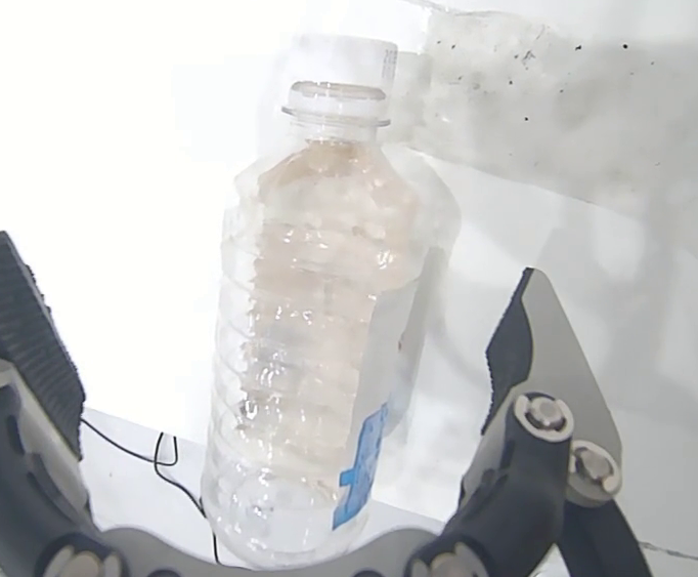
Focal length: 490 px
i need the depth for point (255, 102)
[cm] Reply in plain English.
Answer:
Approximately 17.8 centimeters.
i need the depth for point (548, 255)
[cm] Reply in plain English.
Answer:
Depth: 17.3 centimeters.
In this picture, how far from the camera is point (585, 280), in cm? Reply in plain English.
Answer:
I'd say 17.3 centimeters.
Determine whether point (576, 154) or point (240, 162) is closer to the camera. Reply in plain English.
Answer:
Point (576, 154) is the nearer one.
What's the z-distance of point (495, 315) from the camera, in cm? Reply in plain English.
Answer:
Point (495, 315) sits about 18.5 centimeters away.
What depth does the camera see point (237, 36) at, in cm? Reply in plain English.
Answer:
About 17.0 centimeters.
